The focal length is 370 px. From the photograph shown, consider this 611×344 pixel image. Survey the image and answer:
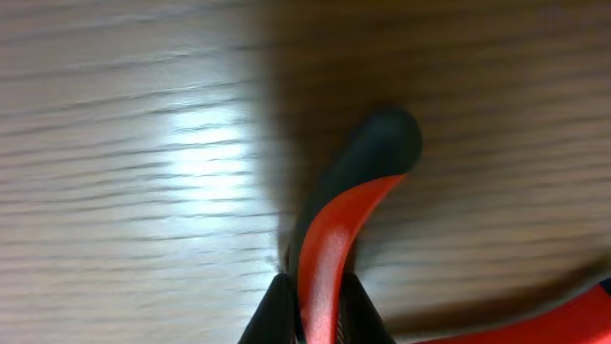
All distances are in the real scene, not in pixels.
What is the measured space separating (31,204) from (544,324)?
135 millimetres

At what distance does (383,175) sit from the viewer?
7.5 centimetres

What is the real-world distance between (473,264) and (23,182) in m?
0.12

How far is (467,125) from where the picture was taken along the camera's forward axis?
78 millimetres

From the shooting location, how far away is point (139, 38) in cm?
7.4

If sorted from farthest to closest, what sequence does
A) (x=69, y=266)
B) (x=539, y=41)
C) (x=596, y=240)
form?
(x=69, y=266)
(x=596, y=240)
(x=539, y=41)

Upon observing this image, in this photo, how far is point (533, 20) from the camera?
6.6 cm

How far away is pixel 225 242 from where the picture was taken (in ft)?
0.33

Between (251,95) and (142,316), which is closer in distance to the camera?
(251,95)

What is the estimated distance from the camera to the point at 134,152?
3.46 inches

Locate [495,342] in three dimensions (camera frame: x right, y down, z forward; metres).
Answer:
(0.048, 0.043, 0.093)

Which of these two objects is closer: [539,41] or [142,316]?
[539,41]

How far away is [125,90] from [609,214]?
0.11 m

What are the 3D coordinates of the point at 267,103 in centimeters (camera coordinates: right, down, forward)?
(-0.8, -1.5, 7.9)

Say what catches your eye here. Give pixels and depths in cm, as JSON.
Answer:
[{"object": "pliers", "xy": [343, 229], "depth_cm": 8.0}]

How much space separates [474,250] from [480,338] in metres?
0.02

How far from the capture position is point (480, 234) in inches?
3.62

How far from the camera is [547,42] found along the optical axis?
0.07 meters
